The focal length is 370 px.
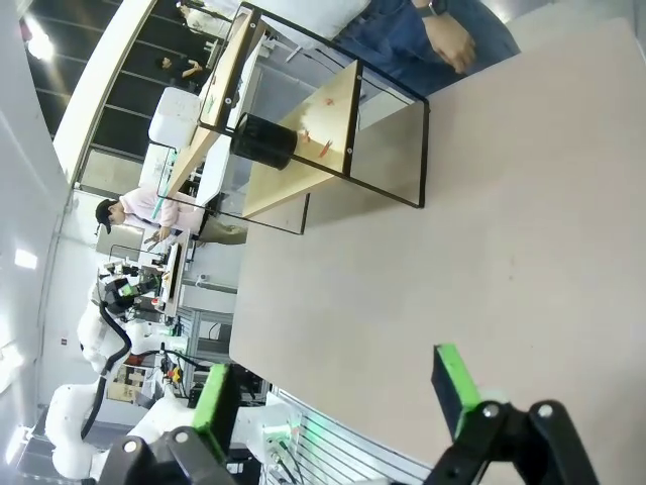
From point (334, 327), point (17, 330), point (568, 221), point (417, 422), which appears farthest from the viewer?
point (17, 330)

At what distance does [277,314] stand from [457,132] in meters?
0.629

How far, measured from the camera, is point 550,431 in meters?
0.074

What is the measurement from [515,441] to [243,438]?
1.040 m

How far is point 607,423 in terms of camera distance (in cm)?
25.3

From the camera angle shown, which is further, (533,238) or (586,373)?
(533,238)

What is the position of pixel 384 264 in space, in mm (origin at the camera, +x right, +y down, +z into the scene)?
(105, 25, 617)

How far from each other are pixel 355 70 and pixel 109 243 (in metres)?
5.771

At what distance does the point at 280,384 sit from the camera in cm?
83.6

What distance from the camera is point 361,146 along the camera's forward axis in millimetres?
756

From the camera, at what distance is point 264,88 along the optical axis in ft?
7.877

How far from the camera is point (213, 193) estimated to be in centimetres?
192.1

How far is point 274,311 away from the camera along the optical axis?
0.945 metres

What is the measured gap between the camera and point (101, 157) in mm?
4998

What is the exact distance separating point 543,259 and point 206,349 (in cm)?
242.9

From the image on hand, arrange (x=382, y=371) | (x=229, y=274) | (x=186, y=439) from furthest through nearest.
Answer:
(x=229, y=274), (x=382, y=371), (x=186, y=439)

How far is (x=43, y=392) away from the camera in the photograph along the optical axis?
14.482 ft

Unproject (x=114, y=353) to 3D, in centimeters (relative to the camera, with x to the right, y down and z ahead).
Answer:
(-63.1, 31.2, 94.0)

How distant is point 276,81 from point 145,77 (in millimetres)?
3833

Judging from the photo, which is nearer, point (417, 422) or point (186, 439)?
point (186, 439)

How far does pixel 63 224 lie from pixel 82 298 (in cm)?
122.2

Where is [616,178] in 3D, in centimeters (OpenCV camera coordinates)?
(32.3, -7.9, 30.0)

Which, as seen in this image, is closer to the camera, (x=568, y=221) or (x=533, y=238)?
(x=568, y=221)
